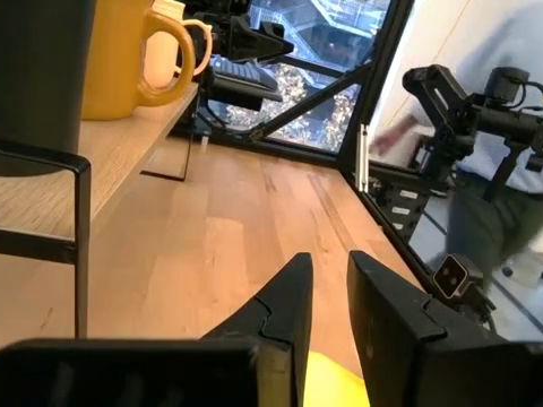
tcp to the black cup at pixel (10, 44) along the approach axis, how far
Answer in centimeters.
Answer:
7.0
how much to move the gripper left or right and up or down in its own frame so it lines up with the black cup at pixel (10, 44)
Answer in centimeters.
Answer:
left 13.0, then up 6.8
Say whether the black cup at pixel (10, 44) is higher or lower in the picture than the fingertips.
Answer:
higher
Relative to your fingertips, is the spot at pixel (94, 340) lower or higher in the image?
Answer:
lower
